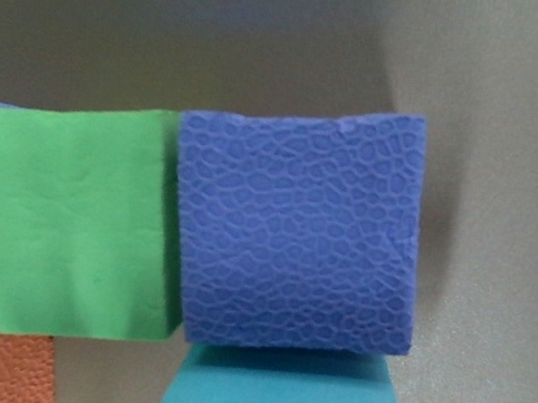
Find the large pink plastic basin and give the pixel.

No large pink plastic basin in this image

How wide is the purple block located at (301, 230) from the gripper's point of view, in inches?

2 in

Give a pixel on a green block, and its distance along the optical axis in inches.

(56, 224), 5 in

